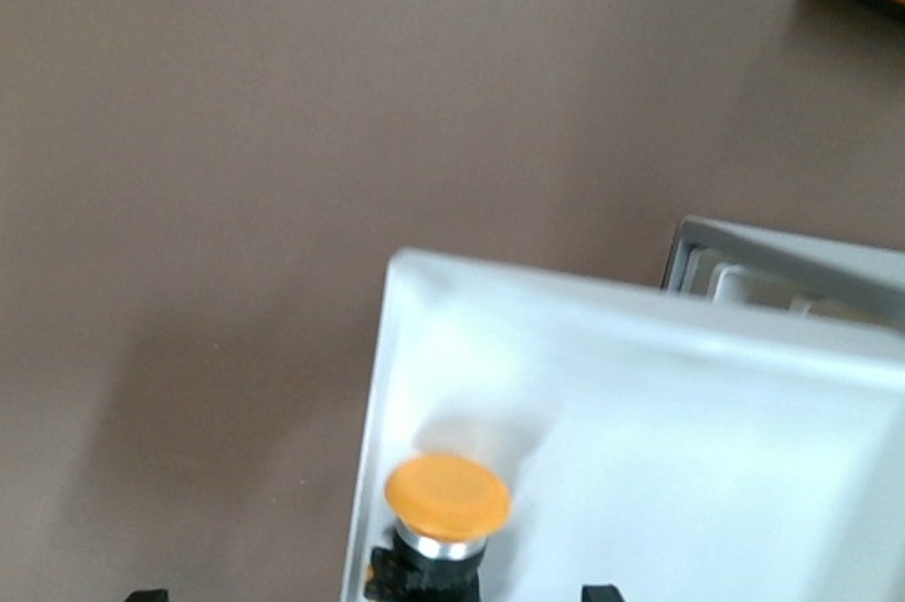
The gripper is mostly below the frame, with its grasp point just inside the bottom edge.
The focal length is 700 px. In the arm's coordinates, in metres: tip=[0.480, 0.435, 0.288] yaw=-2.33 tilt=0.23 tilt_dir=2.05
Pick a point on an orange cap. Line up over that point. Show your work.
Orange cap: pixel (448, 497)
Spot straight below the gripper: (395, 503)
Gap right in the image: about 0.016 m
Gap up in the image: about 0.000 m
Image right, in the arm's axes = (cos(yaw), sin(yaw)) = (cos(-2.33), sin(-2.33)) = (-0.688, -0.725)
Image up, in the arm's axes = (-sin(yaw), cos(yaw)) = (0.725, -0.688)
Move = gap right * image right + gap up * image up = 0.016 * (-0.688, -0.725) + 0.000 * (0.725, -0.688) = (-0.011, -0.012) m
Goal = tip + move = (0.480, 0.435) + (-0.011, -0.012) = (0.469, 0.423) m
Distance to move = sqrt((-0.011)^2 + (-0.012)^2) = 0.016 m
Already lined up (within 0.02 m)? 0.016 < 0.02, so yes
